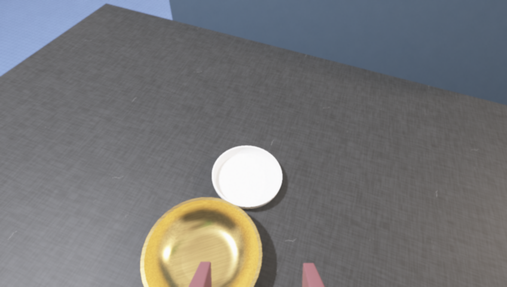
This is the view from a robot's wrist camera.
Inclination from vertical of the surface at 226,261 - 90 degrees
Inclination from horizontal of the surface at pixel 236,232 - 40 degrees
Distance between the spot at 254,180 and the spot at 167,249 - 12 centimetres
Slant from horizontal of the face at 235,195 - 0 degrees
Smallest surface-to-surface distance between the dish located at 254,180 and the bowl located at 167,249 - 1 centimetre
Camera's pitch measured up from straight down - 37 degrees
